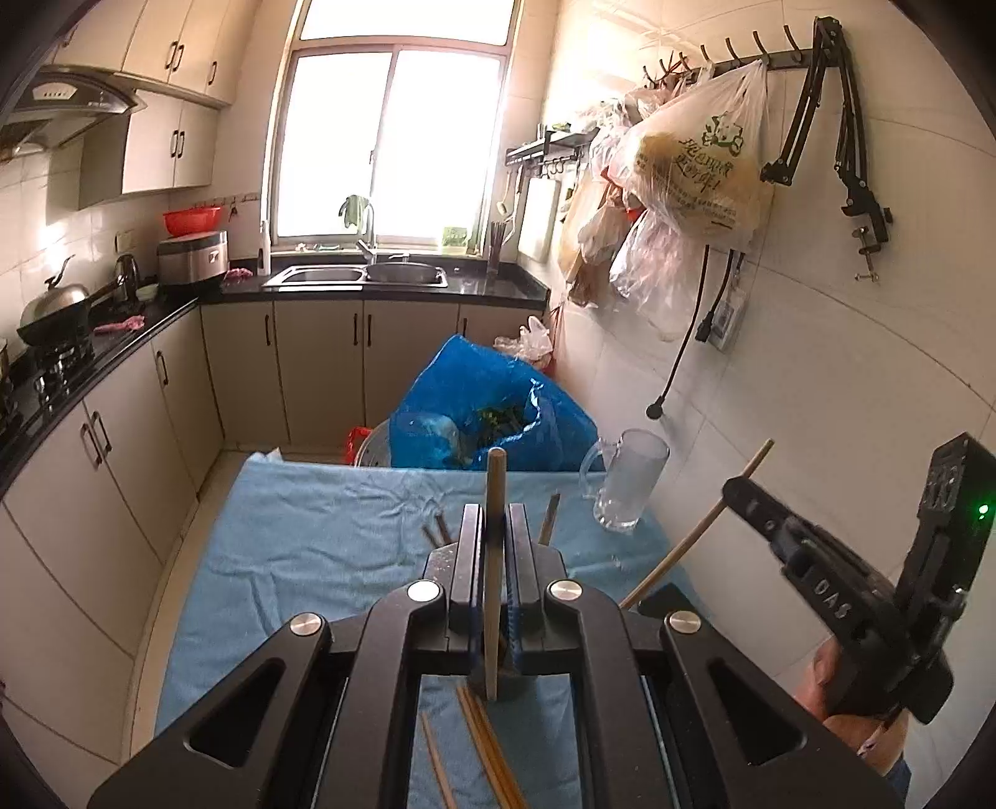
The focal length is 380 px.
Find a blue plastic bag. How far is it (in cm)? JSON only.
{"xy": [437, 428], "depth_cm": 83.6}
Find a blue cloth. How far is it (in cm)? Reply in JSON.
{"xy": [302, 537], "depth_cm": 46.4}
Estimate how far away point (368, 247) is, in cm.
153.8
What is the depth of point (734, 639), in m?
0.489
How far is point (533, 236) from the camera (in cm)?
151.5
